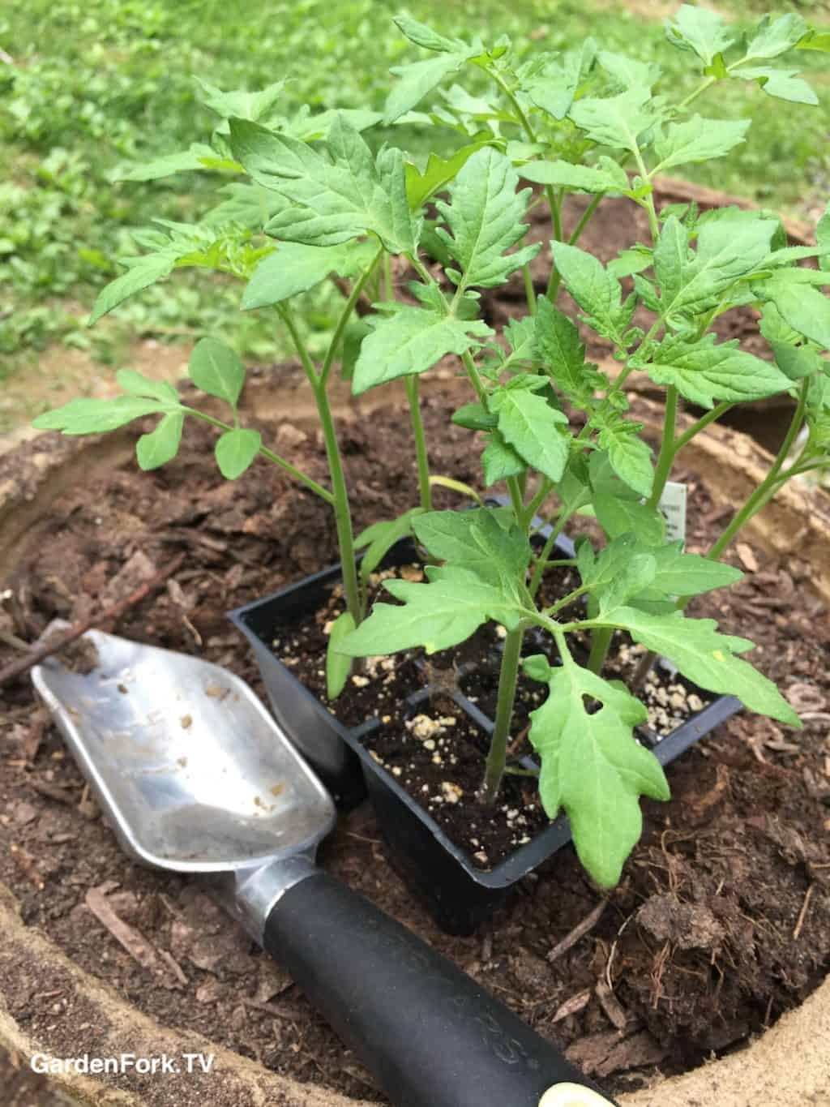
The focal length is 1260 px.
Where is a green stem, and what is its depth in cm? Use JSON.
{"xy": [339, 505], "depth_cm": 42.7}
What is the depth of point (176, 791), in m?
0.469
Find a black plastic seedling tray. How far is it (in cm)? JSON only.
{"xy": [388, 798], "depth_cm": 42.0}
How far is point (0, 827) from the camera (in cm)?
45.6
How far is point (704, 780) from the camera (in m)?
0.451
